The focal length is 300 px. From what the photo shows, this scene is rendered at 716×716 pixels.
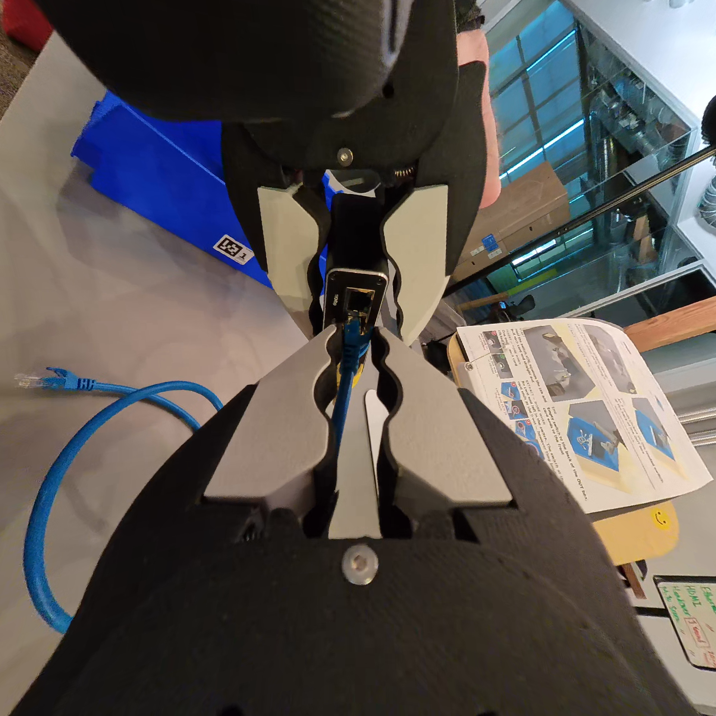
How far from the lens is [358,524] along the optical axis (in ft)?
1.293

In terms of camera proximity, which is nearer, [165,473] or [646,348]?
[165,473]

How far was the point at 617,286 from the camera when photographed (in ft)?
13.512

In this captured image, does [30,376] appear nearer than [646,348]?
Yes

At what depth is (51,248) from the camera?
0.808 ft

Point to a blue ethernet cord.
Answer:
(352,348)

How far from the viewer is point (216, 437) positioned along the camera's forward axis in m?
0.077

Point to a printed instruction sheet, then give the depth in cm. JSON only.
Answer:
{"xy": [581, 407], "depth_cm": 44.2}

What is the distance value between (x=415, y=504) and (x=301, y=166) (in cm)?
11.9

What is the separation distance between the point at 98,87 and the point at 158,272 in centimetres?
23.6

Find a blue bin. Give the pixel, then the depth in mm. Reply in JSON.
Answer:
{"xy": [155, 174], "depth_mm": 278}

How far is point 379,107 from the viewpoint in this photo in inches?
3.85

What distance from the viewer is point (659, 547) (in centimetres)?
37.3

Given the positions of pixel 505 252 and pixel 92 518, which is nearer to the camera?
pixel 92 518

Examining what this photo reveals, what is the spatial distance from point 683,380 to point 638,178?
231.9 cm

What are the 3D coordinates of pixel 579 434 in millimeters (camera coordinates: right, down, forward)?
(313, 108, 424)

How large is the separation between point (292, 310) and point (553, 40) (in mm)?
6399

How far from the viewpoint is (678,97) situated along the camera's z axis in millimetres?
2383

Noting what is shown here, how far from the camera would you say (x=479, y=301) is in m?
4.266

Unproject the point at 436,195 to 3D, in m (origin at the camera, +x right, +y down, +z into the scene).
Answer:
(0.030, -0.063, 0.116)
